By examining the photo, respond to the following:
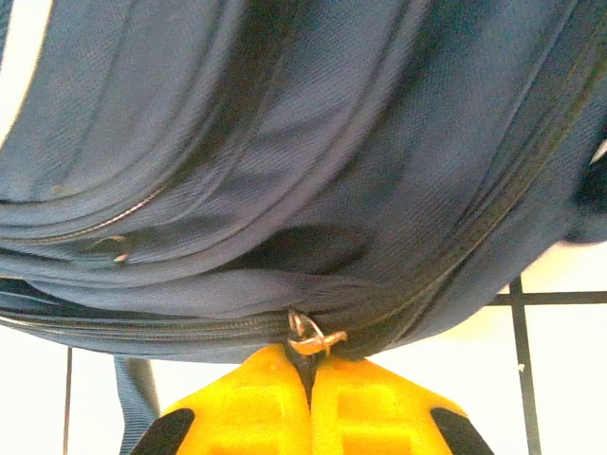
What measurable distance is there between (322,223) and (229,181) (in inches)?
1.15

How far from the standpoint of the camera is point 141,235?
11.3 cm

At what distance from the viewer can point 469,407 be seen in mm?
125

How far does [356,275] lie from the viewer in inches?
4.35

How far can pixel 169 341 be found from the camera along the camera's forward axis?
12.4 cm

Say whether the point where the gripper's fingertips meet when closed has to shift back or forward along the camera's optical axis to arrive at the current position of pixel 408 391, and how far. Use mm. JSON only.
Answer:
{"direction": "back", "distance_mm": 26}

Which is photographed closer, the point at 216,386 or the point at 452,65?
the point at 216,386

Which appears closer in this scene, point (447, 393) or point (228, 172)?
point (228, 172)

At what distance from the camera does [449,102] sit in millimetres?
99

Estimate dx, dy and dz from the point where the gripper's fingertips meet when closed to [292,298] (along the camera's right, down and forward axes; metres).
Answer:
(-0.005, -0.015, 0.017)

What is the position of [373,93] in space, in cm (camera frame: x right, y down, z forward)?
(1.8, -3.5, 9.3)

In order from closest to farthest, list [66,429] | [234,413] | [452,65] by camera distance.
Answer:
[234,413], [452,65], [66,429]

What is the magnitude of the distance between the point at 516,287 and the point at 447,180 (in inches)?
2.04

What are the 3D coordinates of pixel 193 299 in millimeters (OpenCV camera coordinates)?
(-34, 21, 115)

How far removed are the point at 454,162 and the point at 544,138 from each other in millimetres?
24

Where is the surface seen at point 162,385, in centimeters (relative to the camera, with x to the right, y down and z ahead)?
(-6.2, 6.8, 16.4)

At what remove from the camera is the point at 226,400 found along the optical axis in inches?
2.60

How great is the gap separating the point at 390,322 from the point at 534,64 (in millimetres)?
80

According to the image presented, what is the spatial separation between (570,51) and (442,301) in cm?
7.6

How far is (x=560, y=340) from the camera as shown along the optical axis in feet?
0.391

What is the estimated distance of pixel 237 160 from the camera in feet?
0.340

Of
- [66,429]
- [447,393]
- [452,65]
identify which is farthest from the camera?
[66,429]

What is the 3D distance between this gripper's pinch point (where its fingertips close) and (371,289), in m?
0.030

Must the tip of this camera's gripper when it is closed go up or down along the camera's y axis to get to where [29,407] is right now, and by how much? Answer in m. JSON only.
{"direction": "down", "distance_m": 0.054}

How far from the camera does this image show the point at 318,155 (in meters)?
0.100

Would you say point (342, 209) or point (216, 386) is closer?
point (216, 386)
